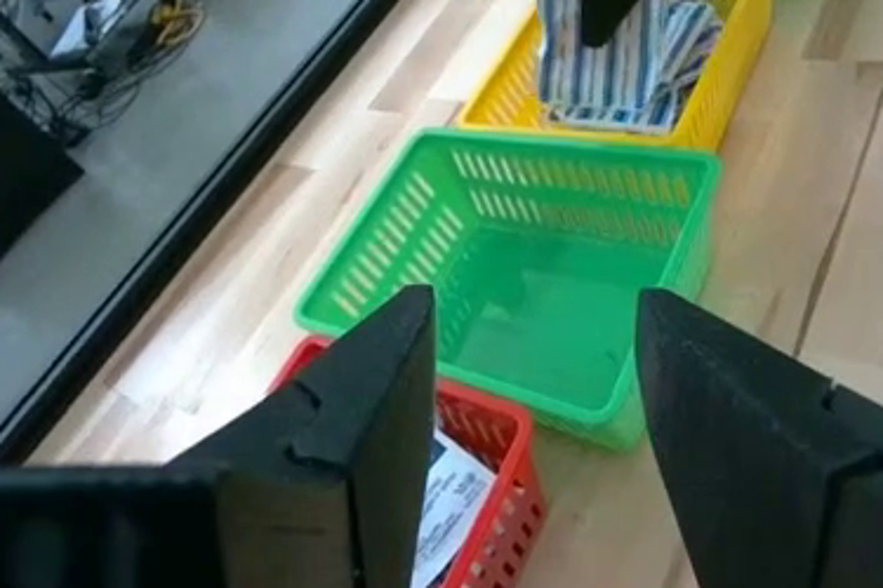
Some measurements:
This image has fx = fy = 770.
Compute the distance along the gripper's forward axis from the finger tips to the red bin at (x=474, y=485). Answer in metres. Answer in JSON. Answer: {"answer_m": 0.103}
